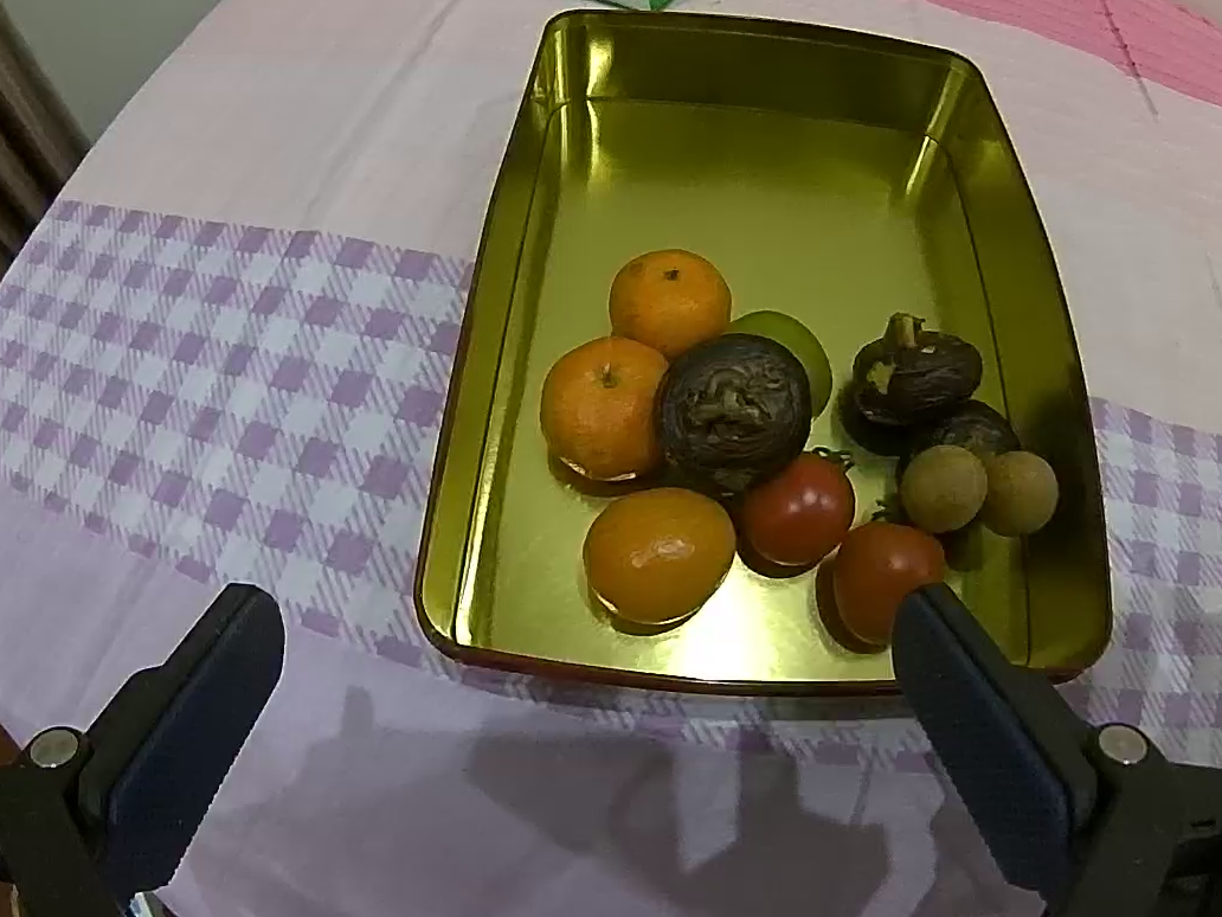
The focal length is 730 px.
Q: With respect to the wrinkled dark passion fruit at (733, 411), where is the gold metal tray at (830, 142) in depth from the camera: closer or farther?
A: Farther
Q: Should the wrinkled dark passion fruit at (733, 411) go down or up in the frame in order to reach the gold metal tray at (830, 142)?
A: Up
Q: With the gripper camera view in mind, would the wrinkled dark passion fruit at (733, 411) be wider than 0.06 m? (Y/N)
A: N
